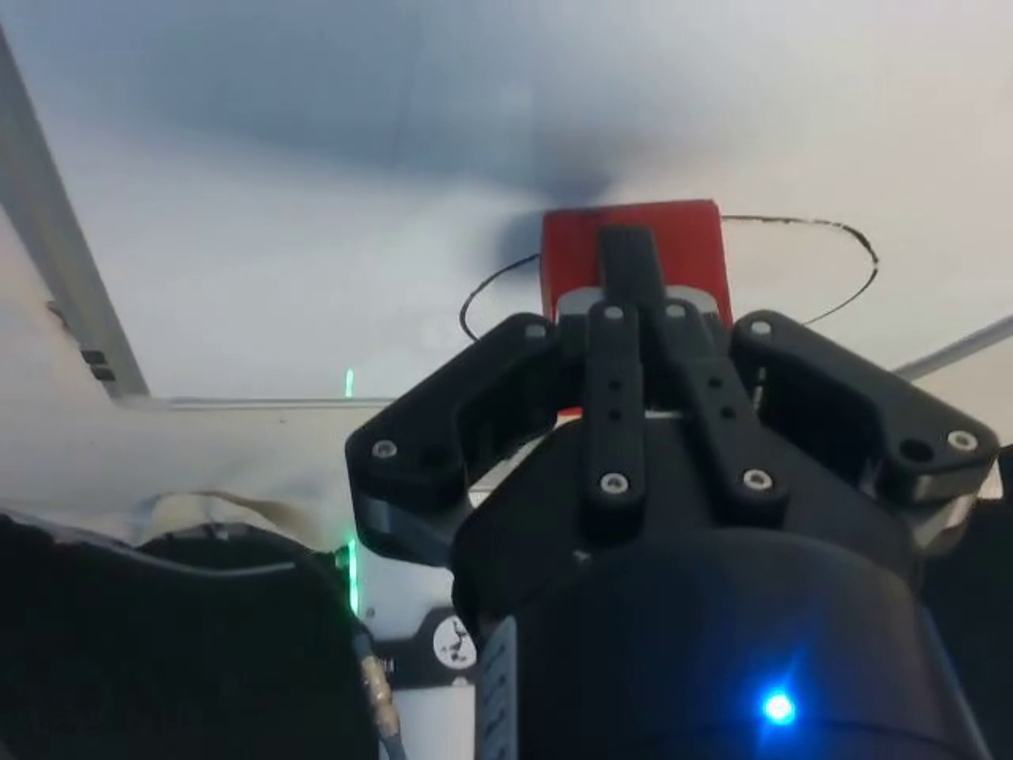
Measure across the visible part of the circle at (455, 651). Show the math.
Actual size ≈ 3.7 cm
Edges: (441, 622), (464, 669)
Size in the image = √((464 − 441)² + (669 − 622)²) = 52 px
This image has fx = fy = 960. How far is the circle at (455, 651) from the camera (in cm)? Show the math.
Distance = focal length × actual size / size in the image = 960 × 3.7 / 52 = 68.3 cm
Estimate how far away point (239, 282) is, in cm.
31.8
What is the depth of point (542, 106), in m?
0.228
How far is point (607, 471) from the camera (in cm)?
13.9
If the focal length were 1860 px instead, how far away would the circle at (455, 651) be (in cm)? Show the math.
Distance = focal length × actual size / size in the image = 1860 × 3.7 / 52 = 132.3 cm
